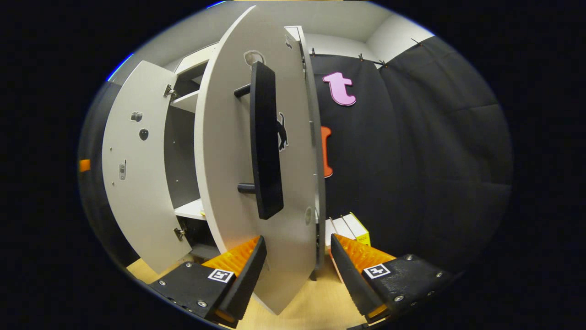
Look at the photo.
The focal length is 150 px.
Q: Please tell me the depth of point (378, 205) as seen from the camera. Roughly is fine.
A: 27 inches.
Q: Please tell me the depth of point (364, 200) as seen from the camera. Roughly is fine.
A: 27 inches.
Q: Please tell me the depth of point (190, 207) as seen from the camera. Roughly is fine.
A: 16 inches.
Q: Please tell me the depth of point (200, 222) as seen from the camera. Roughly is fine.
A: 20 inches.
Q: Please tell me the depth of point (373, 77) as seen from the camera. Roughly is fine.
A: 26 inches.
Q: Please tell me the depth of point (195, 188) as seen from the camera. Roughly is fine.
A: 20 inches.
